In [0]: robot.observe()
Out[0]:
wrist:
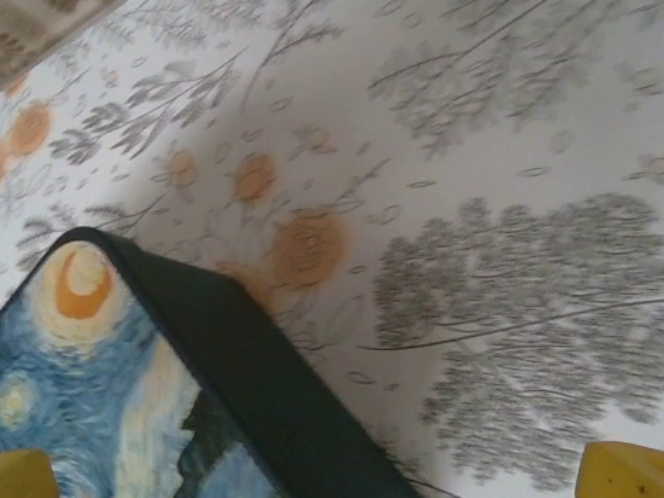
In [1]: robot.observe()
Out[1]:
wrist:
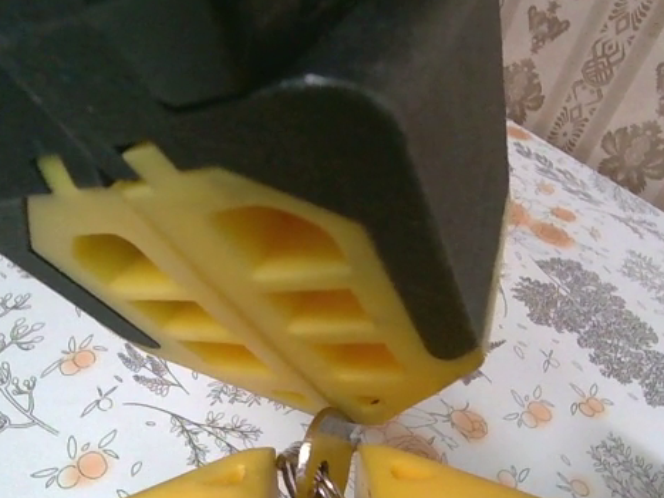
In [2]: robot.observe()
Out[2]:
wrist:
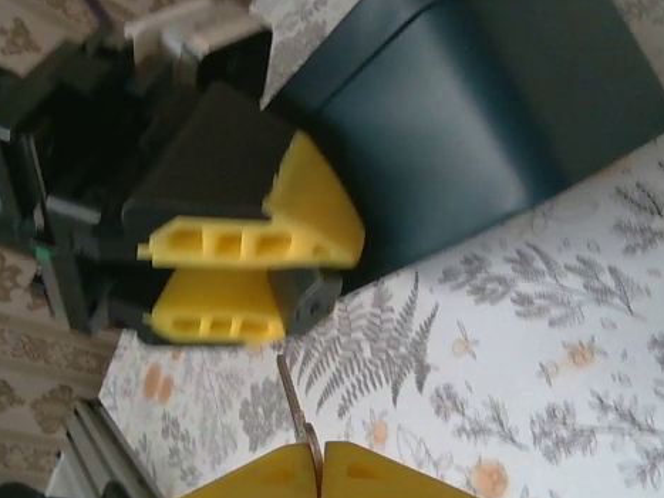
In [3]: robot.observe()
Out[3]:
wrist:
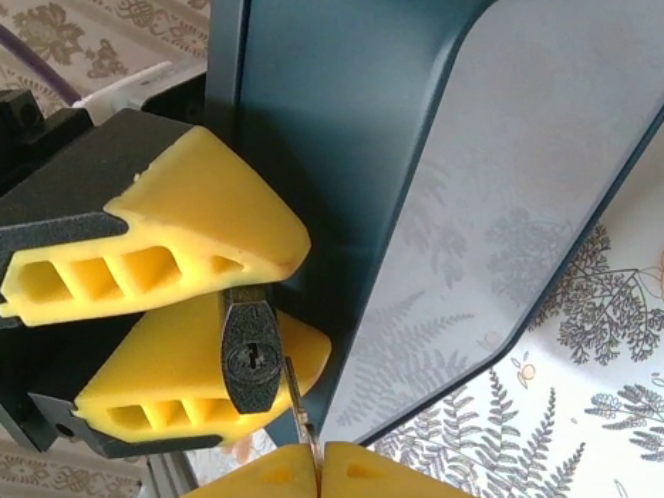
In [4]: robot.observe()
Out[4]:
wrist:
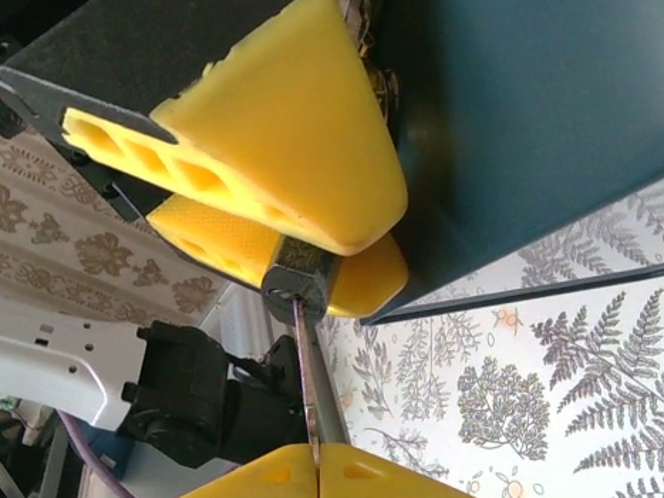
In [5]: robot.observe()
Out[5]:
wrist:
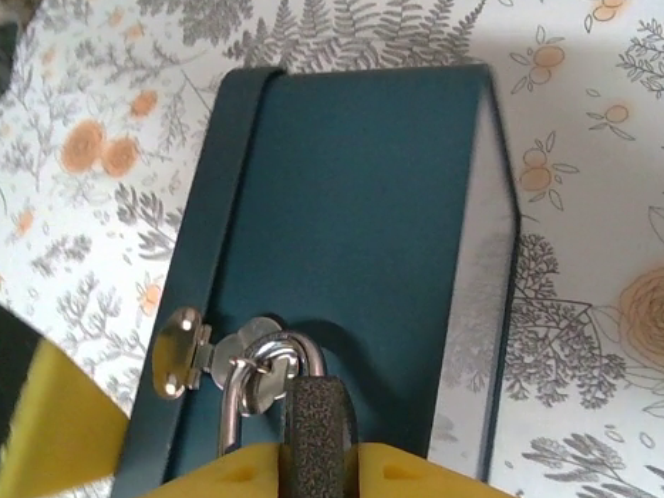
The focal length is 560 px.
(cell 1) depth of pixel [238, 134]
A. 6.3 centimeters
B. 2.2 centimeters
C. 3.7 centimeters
C
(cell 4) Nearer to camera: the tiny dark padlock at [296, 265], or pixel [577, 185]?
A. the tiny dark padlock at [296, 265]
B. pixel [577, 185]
B
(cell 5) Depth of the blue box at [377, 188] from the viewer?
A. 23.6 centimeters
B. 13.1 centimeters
B
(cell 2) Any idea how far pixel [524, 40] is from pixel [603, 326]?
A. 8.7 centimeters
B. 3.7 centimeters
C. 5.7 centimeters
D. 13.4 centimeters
D
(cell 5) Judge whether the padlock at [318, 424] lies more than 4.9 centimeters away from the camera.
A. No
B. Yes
B
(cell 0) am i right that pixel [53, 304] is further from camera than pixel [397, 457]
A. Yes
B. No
B
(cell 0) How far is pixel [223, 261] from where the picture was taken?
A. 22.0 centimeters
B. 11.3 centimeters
A
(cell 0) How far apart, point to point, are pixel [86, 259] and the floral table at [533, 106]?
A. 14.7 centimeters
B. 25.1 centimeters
A
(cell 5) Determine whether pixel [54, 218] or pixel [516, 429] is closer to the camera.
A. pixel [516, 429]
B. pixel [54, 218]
A
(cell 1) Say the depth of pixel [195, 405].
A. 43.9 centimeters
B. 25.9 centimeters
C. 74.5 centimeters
B
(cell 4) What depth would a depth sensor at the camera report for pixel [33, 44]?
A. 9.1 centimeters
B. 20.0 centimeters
A
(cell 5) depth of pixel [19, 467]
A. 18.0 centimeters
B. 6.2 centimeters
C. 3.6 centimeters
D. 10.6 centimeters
D
